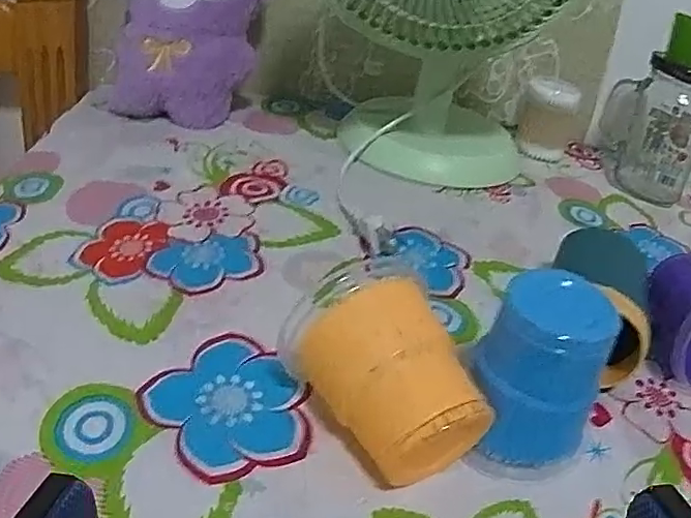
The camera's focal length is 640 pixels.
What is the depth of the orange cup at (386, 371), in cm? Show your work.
Physical size ≈ 6.0 cm
Endpoints: (332, 414), (442, 327)
Apparent size = sqrt((442 - 332)^2 + (414 - 327)^2) = 140 px
Distance = focal length * physical size / apparent size = 640 * 6.0 / 140 = 27.4 cm
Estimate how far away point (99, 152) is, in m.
0.50
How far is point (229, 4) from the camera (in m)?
0.52
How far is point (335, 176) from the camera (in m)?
0.52
